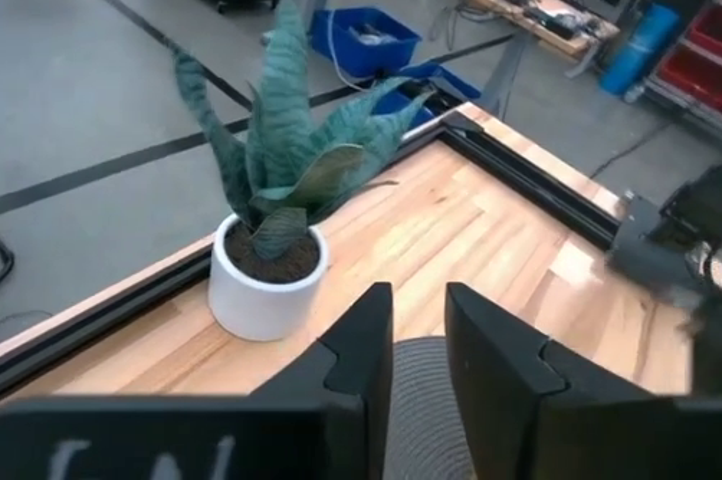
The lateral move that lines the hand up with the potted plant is 10.1 cm to the left.
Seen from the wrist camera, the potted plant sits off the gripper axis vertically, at 13.0 cm down.
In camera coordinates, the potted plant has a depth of 36.6 cm.
